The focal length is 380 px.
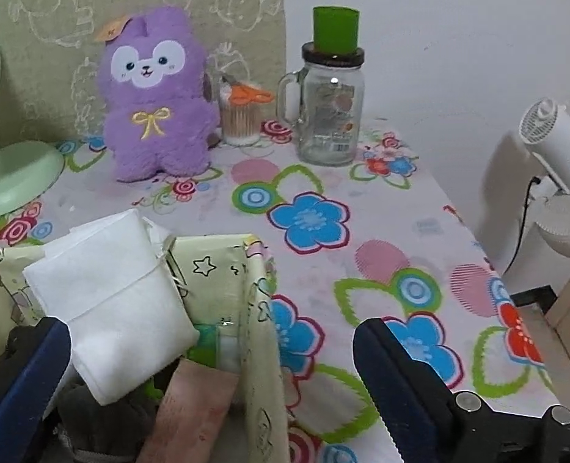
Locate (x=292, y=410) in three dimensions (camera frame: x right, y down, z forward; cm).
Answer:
(0.9, 12.0, 23.5)

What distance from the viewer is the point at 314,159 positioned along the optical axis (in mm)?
448

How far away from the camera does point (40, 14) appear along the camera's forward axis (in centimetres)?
37.0

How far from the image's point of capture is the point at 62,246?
162 millimetres

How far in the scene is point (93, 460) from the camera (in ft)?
0.532

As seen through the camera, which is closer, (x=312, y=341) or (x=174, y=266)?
(x=174, y=266)

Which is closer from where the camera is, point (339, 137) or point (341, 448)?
point (341, 448)

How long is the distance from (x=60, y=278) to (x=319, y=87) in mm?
332

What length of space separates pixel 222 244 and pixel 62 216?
263 mm

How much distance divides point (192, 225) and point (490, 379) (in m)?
0.313

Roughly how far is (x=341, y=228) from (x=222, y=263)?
17.8 centimetres

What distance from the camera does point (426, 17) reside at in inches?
19.03

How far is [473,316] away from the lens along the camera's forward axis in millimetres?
297

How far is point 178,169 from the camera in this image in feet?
1.380

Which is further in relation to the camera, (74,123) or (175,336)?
(74,123)

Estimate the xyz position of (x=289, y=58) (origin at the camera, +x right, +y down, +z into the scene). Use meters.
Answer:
(0.014, -0.245, 0.499)

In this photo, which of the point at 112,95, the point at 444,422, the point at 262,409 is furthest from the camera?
the point at 112,95

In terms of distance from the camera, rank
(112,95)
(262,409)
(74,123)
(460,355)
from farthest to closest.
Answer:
(74,123)
(112,95)
(460,355)
(262,409)

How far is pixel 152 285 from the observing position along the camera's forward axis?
184mm

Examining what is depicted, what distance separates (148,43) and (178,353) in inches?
14.34

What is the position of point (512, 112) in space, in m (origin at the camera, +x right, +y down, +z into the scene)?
(0.464, -0.223, 0.620)

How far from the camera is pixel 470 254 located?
0.355 m

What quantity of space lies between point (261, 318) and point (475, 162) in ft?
2.199
